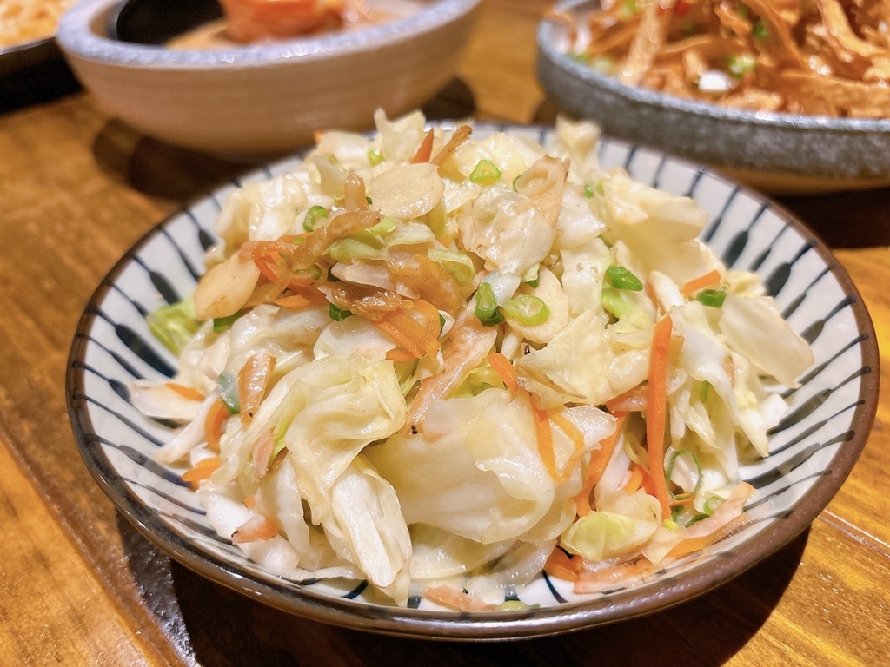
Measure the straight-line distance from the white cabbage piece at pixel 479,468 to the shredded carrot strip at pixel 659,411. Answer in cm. 4.8 centimetres
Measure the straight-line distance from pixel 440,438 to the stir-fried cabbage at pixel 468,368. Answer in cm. 1.9 centimetres
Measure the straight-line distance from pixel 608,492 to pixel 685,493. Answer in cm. 2.1 centimetres
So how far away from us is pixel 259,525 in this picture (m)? 0.207 metres
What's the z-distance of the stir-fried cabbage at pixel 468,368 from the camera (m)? 0.213 metres
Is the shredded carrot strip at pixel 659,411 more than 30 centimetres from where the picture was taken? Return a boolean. false
